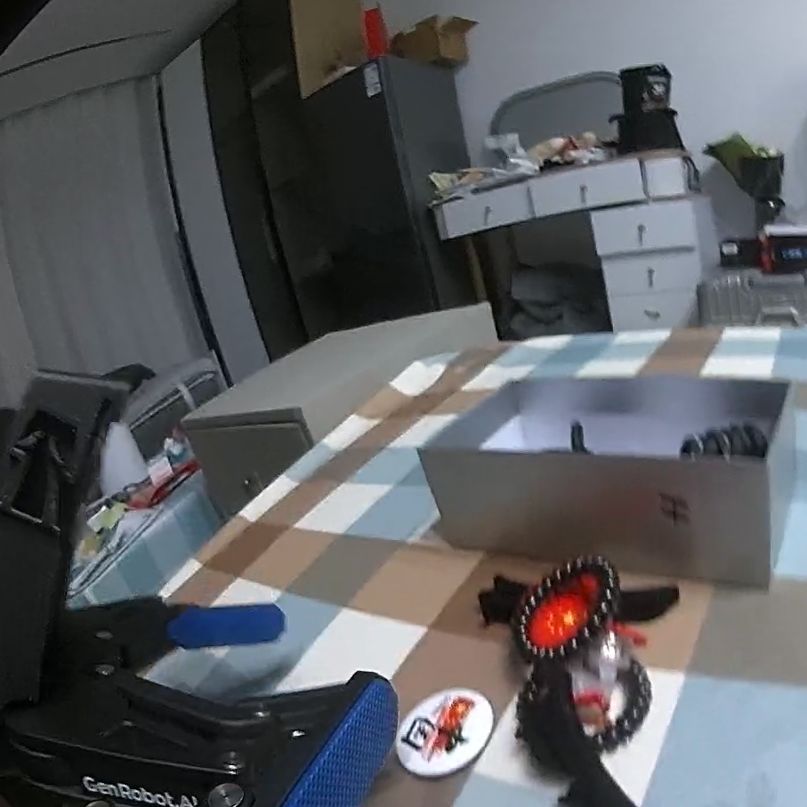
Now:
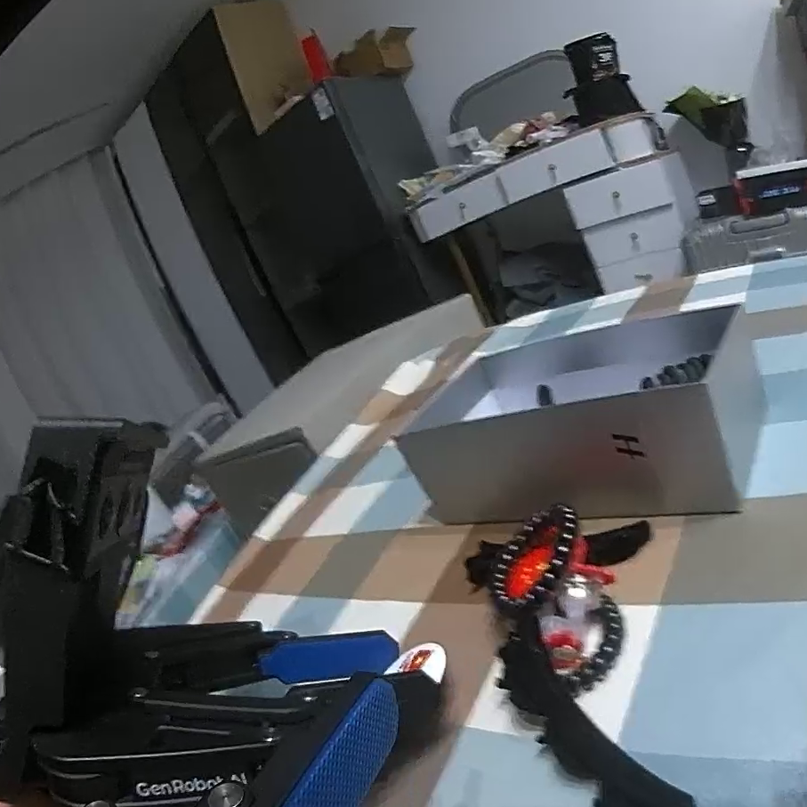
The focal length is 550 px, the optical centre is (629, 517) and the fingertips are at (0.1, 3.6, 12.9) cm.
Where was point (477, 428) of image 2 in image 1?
[513, 460]
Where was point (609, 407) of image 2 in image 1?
[661, 468]
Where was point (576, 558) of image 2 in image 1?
[611, 617]
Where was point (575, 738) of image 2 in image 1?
[599, 799]
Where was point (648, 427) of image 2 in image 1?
[699, 495]
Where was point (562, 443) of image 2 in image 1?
[601, 492]
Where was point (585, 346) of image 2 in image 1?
[621, 391]
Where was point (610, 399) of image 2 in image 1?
[664, 461]
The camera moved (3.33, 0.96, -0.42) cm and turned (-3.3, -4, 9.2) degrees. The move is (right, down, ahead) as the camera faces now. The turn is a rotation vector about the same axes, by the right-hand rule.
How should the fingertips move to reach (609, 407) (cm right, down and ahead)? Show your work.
Match in image 1: (661, 468)
Lens distortion: small
Corrected for the turn = (661, 468) rotated by (3.3, 4, -9.2) degrees = (689, 428)
Shift in x = 689 - 609 = 80 px
Pixels from centre = 689 - 629 = 60 px
Depth = (focal length · move right - pixels from centre · move ahead) / shift = (550 · 3.33 - 60 · (-0.42)) / 80 = (1831.5 - (-25.2)) / 80 = 1856.7 / 80 = 23.2 cm
Right of the camera = (x - centre x) · depth / focal length = (609 - 629) · 23.2 / 550 = -0.8 cm
Down from the camera = (y - centre y) · depth / focal length = (407 - 517) · 23.2 / 550 = -4.6 cm
From the fingertips = (right, down, depth) - fingertips = (-0.8, -4.6, 23.2) - (0.1, 3.6, 12.9) = (-0.9, -8.2, 10.3) cm
Between the fingers? no
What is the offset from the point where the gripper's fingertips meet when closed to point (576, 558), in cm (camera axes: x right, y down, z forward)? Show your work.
Match in image 1: (611, 617)
Lens distortion: small
Corrected for the turn = (611, 617) rotated by (3.3, 4, -9.2) degrees = (663, 583)
Shift in x = 663 - 576 = 87 px
Pixels from centre = 663 - 629 = 34 px
Depth = (focal length · move right - pixels from centre · move ahead) / shift = (550 · 3.33 - 34 · (-0.42)) / 87 = (1831.5 - (-14.28)) / 87 = 1845.78 / 87 = 21.2 cm
Right of the camera = (x - centre x) · depth / focal length = (576 - 629) · 21.2 / 550 = -2.0 cm
Down from the camera = (y - centre y) · depth / focal length = (558 - 517) · 21.2 / 550 = 1.6 cm
From the fingertips = (right, down, depth) - fingertips = (-2.0, 1.6, 21.2) - (0.1, 3.6, 12.9) = (-2.1, -2.0, 8.3) cm
Between the fingers? no
